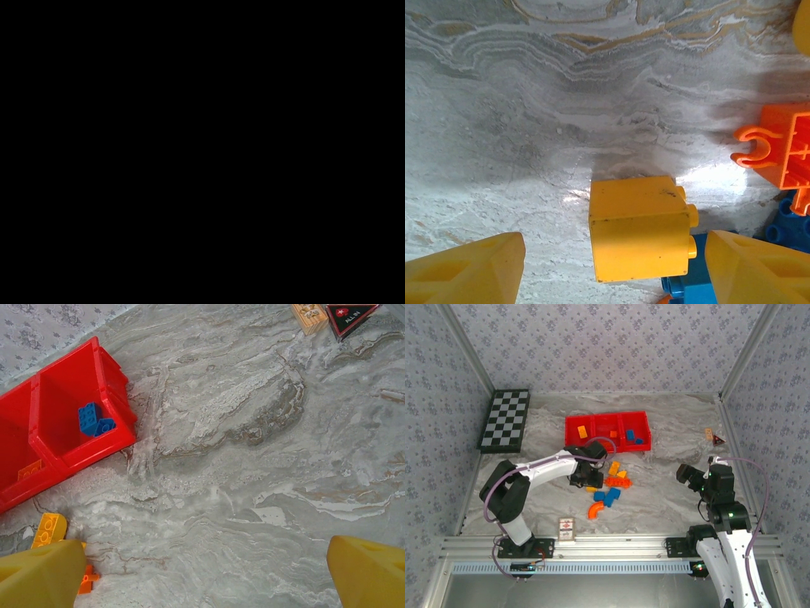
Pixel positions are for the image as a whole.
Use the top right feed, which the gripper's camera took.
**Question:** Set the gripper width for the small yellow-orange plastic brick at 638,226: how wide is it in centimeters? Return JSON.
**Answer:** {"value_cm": 4.6}

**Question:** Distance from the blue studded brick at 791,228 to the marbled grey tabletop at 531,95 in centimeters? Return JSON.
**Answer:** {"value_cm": 13.7}

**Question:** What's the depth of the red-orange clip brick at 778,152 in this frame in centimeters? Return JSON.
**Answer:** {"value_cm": 9.6}

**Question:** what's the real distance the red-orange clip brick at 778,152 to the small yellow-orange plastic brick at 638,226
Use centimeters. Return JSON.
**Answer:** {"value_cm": 6.2}

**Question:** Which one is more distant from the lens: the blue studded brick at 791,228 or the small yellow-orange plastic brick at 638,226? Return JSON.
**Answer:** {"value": "blue studded brick"}

